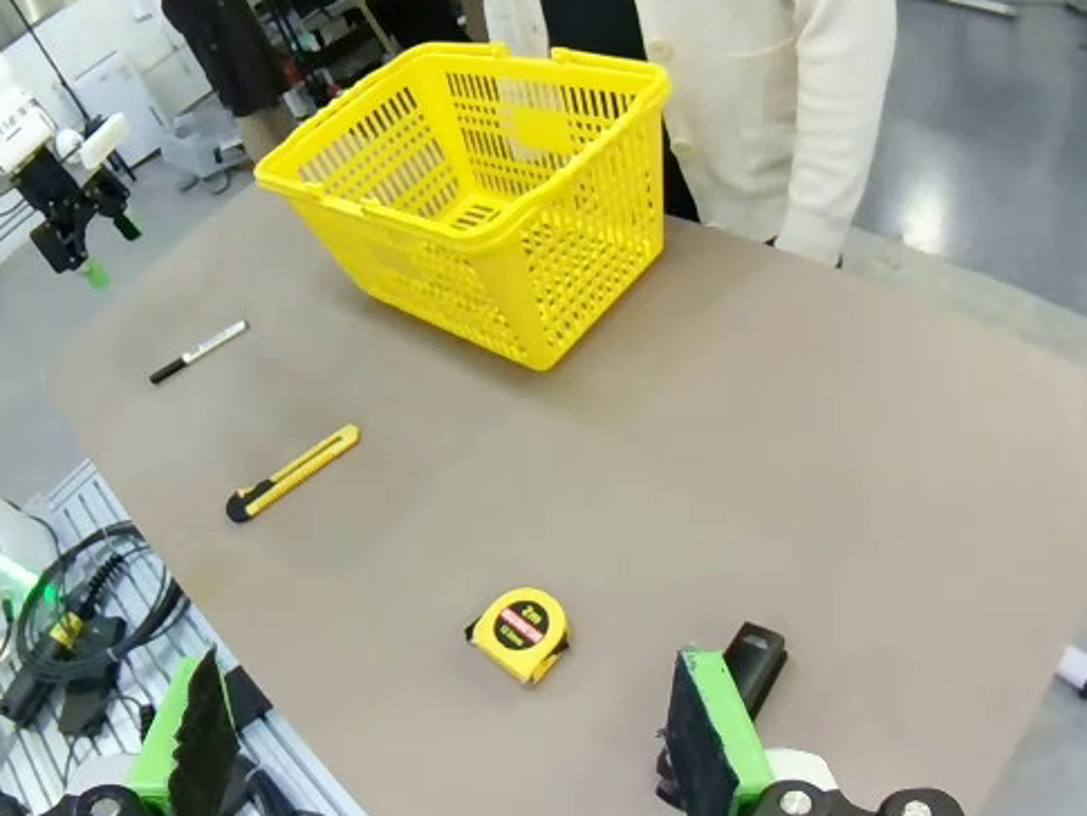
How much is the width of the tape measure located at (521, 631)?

approx. 5.6cm

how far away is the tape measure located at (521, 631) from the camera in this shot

approx. 53.4cm

